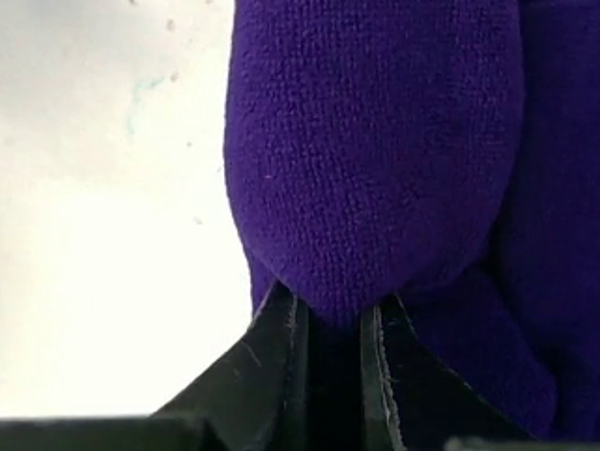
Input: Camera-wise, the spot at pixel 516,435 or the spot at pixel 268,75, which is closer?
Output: The spot at pixel 516,435
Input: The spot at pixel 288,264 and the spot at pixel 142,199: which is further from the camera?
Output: The spot at pixel 142,199
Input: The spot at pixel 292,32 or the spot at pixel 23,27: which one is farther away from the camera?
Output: The spot at pixel 23,27
